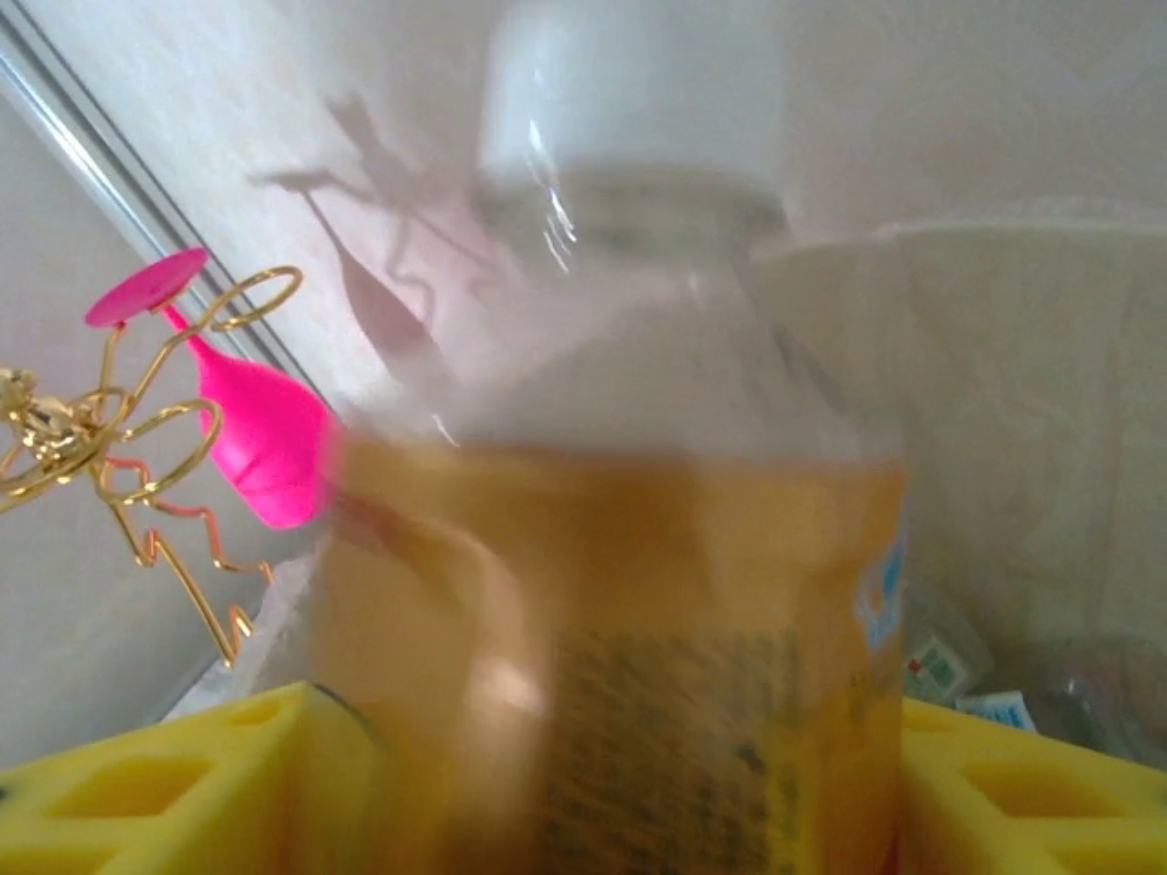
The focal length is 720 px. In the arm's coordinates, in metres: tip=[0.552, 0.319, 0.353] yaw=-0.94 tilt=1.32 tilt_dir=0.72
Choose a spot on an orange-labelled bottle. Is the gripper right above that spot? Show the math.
Orange-labelled bottle: at (620, 545)
Where the gripper would land: (587, 720)
Error right in the image ≈ 0.016 m
Error up in the image ≈ -0.007 m, after correcting for the viewing angle (in raw pixels, the point is above the landing spot)
Image right, in the arm's axes = (cos(yaw), sin(yaw)) = (cos(-0.94), sin(-0.94)) = (0.590, -0.808)
Image up, in the arm's axes = (-sin(yaw), cos(yaw)) = (0.808, 0.590)
Move = error right * image right + error up * image up = 0.016 * (0.590, -0.808) + (-0.007) * (0.808, 0.590) = (0.004, -0.017) m
Goal = tip + move = (0.552, 0.319) + (0.004, -0.017) = (0.556, 0.302) m
Distance to move = sqrt(0.004^2 + (-0.017)^2) = 0.017 m
Lined up (within 0.02 m)? 0.017 < 0.02, so yes
